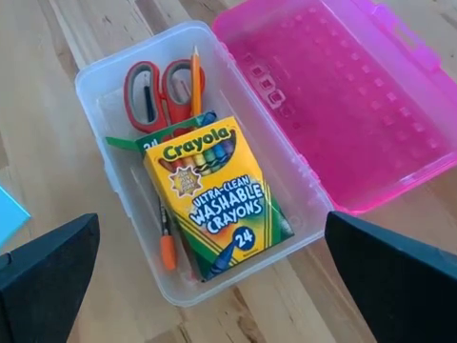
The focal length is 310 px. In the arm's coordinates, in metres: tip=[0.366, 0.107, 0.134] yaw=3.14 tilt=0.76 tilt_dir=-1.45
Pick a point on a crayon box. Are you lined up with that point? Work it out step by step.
Crayon box: at (209, 194)
Going straight down, the gripper lands at: (220, 259)
Error right in the image ≈ -0.005 m
Error up in the image ≈ 0.041 m
Image right, in the arm's axes = (cos(yaw), sin(yaw)) = (cos(3.14), sin(3.14)) = (-1.000, 0.002)
Image up, in the arm's axes = (-sin(yaw), cos(yaw)) = (-0.002, -1.000)
Move = error right · image right + error up · image up = -0.005 · (-1.000, 0.002) + 0.041 · (-0.002, -1.000) = (0.005, -0.041) m
Target = tip + move = (0.366, 0.107) + (0.005, -0.041) = (0.371, 0.066) m
Length of the move = √(0.005² + (-0.041)²) = 0.041 m
Lined up (within 0.02 m)? 0.041 ≥ 0.02, so no
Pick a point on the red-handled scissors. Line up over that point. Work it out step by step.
Red-handled scissors: at (158, 90)
Going straight down, the gripper lands at: (220, 259)
Error right in the image ≈ -0.049 m
Error up in the image ≈ 0.150 m
Image right, in the arm's axes = (cos(yaw), sin(yaw)) = (cos(3.14), sin(3.14)) = (-1.000, 0.002)
Image up, in the arm's axes = (-sin(yaw), cos(yaw)) = (-0.002, -1.000)
Move = error right · image right + error up · image up = -0.049 · (-1.000, 0.002) + 0.150 · (-0.002, -1.000) = (0.049, -0.150) m
Target = tip + move = (0.366, 0.107) + (0.049, -0.150) = (0.415, -0.043) m
Length of the move = √(0.049² + (-0.150)²) = 0.158 m
Lined up before moving (within 0.02 m)? 0.158 ≥ 0.02, so no
